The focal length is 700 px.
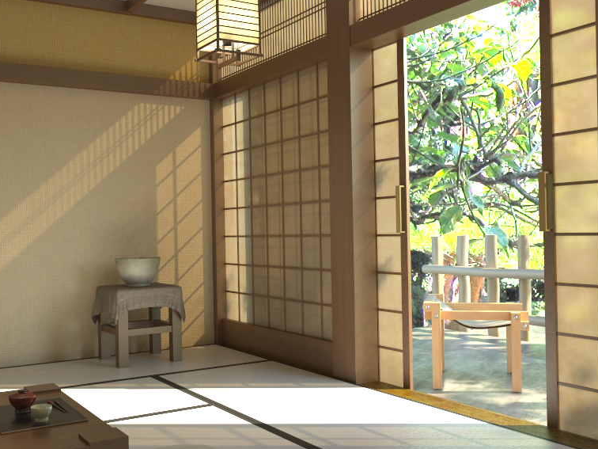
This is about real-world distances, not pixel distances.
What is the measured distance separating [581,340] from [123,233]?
12.6ft

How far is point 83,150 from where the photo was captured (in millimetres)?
5784

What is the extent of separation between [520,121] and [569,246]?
693 centimetres

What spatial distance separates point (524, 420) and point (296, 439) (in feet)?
4.07

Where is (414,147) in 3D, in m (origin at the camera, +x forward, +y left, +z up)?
(10.64, -1.75, 1.16)

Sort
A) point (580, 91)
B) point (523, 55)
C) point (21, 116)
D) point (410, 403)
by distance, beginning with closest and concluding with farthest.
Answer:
1. point (580, 91)
2. point (410, 403)
3. point (21, 116)
4. point (523, 55)

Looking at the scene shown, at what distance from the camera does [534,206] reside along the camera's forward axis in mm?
9925

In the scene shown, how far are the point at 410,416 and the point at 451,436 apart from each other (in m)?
0.41

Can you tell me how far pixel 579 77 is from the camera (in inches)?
136

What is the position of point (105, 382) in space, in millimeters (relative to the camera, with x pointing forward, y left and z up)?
(4746, 1320, -1080)

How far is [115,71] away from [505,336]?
4996mm

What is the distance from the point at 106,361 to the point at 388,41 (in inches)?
128

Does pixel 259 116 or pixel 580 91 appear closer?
pixel 580 91

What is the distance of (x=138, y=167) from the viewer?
604 cm

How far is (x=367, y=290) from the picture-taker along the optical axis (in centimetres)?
470

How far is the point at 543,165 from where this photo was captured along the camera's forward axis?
11.9 feet

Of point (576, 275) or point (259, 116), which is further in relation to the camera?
point (259, 116)

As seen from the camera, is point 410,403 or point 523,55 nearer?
point 410,403

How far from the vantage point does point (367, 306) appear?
4701 mm

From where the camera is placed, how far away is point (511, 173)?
10.1m

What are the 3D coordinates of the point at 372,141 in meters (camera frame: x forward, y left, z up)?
(4.74, -0.49, 0.56)

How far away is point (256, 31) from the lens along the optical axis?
318 cm

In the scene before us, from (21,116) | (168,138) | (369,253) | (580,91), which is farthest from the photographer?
(168,138)
